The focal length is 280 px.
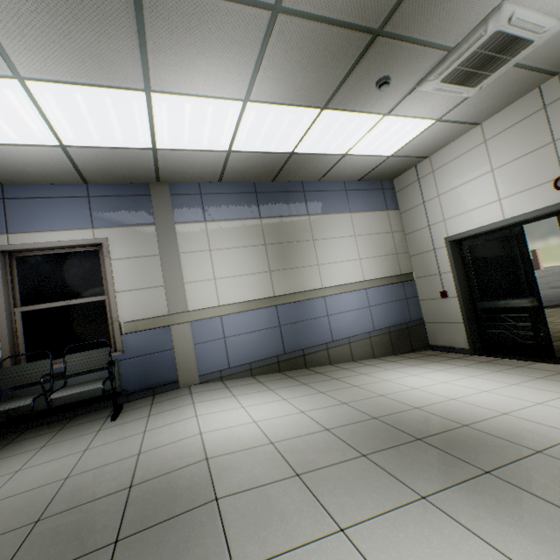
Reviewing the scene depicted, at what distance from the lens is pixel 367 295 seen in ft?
19.0

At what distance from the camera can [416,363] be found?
483 cm

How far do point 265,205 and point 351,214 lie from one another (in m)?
1.90

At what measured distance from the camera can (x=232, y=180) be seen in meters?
4.98

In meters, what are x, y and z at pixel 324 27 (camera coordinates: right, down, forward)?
(0.38, -2.19, 2.42)

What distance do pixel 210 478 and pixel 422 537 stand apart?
1221 mm

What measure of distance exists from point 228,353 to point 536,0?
5339mm

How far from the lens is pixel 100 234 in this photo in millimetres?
4215

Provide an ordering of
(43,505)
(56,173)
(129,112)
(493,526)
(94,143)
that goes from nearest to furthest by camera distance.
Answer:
(493,526)
(43,505)
(129,112)
(94,143)
(56,173)

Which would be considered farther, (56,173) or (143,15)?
(56,173)

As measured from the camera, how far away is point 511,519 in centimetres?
130

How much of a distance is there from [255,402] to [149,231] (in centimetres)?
307

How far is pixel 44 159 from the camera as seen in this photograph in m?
3.49

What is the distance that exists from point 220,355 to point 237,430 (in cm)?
215

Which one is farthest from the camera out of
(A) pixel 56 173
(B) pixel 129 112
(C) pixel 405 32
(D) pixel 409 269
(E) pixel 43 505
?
(D) pixel 409 269

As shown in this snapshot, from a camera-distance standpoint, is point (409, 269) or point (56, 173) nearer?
point (56, 173)

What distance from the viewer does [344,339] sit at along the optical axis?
542 cm

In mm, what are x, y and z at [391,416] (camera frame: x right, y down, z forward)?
(1038, 1266, 2605)

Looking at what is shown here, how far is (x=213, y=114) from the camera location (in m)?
3.23

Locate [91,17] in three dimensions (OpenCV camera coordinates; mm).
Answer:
(-1361, -1898, 2021)

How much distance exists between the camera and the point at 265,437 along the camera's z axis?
2.33 meters

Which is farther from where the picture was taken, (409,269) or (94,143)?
(409,269)

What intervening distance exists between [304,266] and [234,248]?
1.36 m
